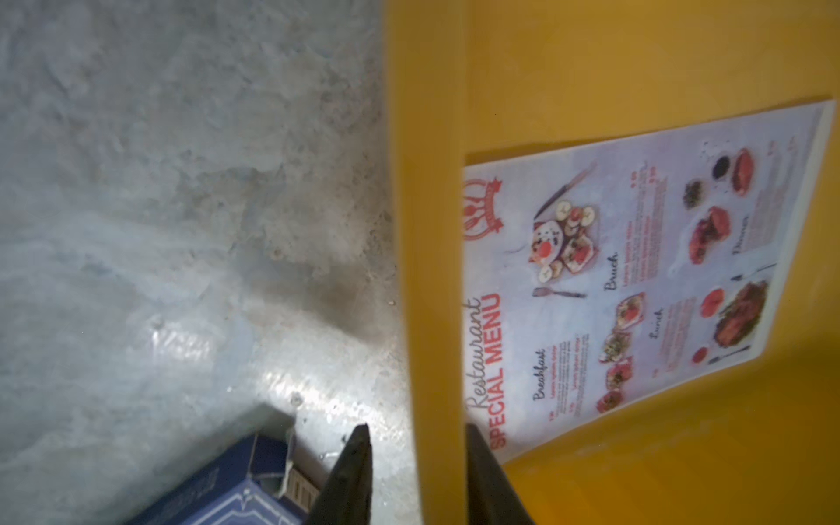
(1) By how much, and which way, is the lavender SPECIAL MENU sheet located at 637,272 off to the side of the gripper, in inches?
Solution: right by 4.3in
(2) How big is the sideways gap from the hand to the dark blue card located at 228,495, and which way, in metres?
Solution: left by 0.066m
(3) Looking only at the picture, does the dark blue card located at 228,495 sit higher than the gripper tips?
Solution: no
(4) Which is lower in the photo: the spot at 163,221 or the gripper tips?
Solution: the gripper tips
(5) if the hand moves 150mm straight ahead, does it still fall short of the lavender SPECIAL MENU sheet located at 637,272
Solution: no
